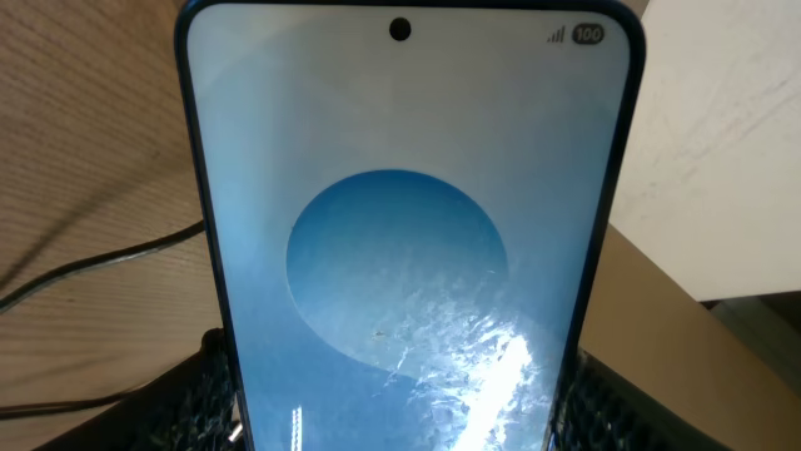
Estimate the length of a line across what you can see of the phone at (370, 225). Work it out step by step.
Actual span: about 7.5 cm
Endpoints: (207, 225), (605, 225)
Span in the image = 605 - 207 = 398 px
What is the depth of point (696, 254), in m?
0.680
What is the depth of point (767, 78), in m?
0.362
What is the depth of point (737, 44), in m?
0.361
